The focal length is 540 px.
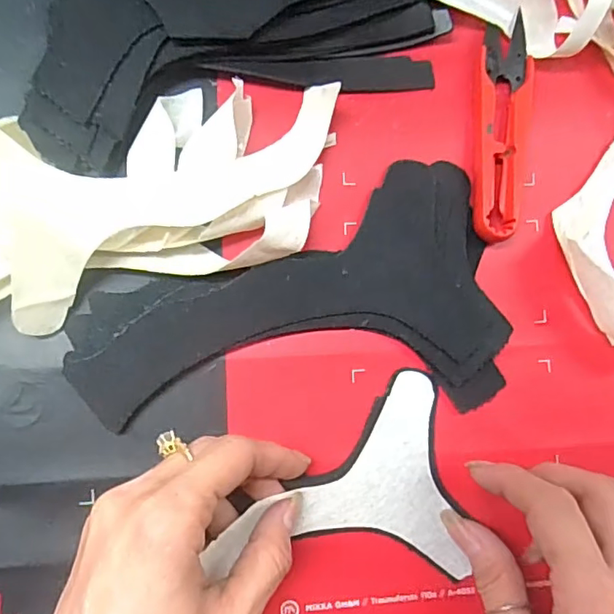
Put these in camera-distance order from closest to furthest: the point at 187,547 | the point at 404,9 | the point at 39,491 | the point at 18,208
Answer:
the point at 187,547
the point at 18,208
the point at 39,491
the point at 404,9

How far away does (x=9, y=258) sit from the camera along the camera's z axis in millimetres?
224

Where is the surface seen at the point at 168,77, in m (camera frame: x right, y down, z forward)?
(-0.065, -0.107, 0.254)

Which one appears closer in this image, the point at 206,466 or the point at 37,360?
the point at 206,466

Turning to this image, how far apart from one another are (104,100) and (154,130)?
0.025m

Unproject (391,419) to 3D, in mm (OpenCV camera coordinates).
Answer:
(40, 53, 257)

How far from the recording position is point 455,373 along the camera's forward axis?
0.845 feet

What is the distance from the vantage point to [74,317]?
0.800ft

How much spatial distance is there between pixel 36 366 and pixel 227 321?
0.283 feet

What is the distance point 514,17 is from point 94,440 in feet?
0.953

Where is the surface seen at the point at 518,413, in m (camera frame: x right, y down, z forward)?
(0.105, 0.053, 0.270)

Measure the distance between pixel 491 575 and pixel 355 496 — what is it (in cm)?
6.6

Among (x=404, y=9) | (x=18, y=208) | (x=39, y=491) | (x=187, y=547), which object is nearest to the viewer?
(x=187, y=547)

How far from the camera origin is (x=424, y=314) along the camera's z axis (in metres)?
0.256

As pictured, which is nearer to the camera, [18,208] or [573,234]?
[18,208]

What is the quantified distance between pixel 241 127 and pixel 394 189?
0.078 m

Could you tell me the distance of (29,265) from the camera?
0.739 ft

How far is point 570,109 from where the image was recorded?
283 millimetres

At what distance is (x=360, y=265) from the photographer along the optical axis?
0.255 metres

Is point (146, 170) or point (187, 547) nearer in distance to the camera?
point (187, 547)

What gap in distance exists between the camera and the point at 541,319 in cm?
27.4

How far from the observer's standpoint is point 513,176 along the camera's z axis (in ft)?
0.876

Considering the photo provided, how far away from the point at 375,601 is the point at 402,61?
26.1 cm
